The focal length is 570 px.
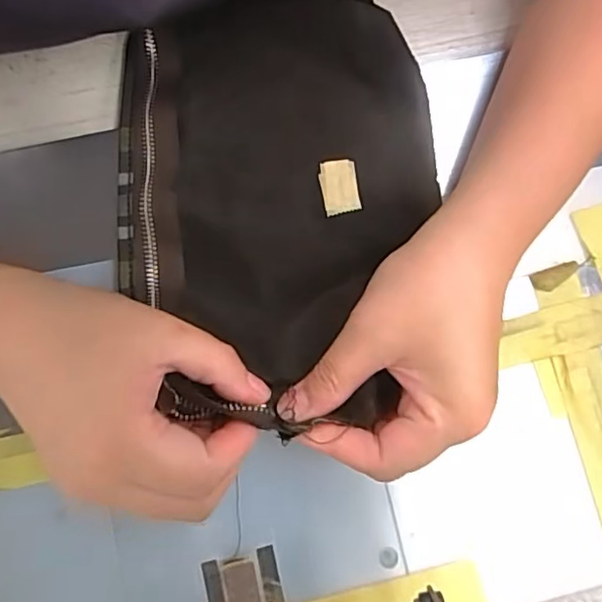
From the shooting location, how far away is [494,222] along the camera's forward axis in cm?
23.0

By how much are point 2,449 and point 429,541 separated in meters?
0.207

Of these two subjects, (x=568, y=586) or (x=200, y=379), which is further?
(x=568, y=586)

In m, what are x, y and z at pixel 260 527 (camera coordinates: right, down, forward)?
(-0.020, 0.105, 0.289)

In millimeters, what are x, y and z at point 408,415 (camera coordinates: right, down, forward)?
(42, 43, 235)

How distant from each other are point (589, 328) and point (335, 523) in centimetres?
15.7

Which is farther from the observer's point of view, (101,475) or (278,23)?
(278,23)

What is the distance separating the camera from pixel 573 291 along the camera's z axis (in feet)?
0.972

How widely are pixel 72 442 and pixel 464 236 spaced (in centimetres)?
16.5

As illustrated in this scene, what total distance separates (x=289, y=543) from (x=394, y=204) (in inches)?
6.72

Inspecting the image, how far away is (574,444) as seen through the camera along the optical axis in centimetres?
29.6

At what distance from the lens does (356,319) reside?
0.793 ft

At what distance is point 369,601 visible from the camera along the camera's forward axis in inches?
11.36

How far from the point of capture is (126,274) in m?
0.279

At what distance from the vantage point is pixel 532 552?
29.3 centimetres

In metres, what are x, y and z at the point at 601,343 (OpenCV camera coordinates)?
(0.149, 0.019, 0.294)

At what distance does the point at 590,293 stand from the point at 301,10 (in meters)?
0.211

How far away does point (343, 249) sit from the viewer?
11.17 inches

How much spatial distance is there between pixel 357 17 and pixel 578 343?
201mm

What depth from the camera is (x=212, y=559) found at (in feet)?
0.938

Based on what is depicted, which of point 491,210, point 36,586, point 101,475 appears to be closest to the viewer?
point 101,475

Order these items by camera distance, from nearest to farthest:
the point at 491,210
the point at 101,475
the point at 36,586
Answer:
the point at 101,475
the point at 491,210
the point at 36,586

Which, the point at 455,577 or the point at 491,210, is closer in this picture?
the point at 491,210
